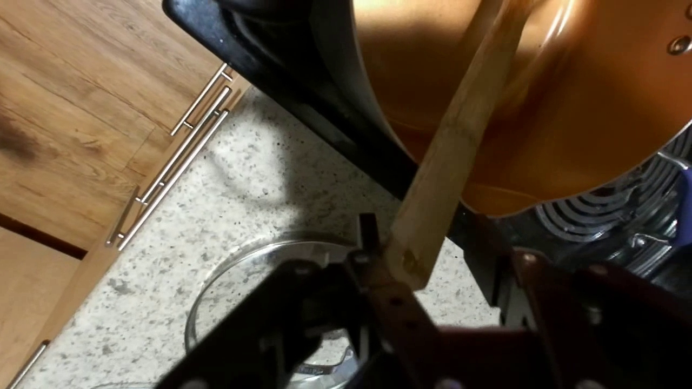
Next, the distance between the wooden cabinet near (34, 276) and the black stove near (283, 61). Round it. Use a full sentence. The wooden cabinet near (34, 276) and the black stove near (283, 61) are 107cm apart.
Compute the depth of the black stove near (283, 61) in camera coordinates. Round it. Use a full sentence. Along the camera's viewing axis, the black stove near (283, 61) is 29cm out.
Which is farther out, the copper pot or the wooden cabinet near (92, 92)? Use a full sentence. Depth comparison of the copper pot and the wooden cabinet near (92, 92): the farther is the wooden cabinet.
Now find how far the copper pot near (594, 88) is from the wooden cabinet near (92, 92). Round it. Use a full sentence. The wooden cabinet near (92, 92) and the copper pot near (594, 88) sit about 123cm from each other.
